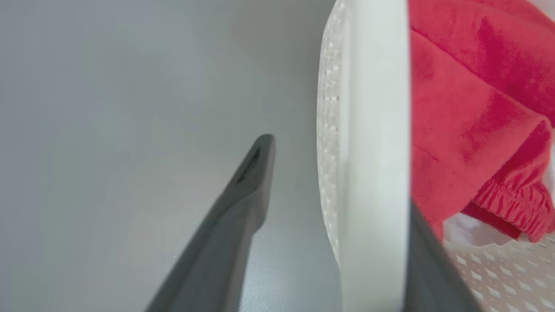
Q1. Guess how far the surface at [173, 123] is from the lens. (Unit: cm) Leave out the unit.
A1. 22

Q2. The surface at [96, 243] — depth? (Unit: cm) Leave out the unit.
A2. 24

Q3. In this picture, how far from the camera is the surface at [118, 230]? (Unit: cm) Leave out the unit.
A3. 23

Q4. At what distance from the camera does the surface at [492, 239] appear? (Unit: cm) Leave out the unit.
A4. 20

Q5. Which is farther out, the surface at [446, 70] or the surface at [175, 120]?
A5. surface at [175, 120]

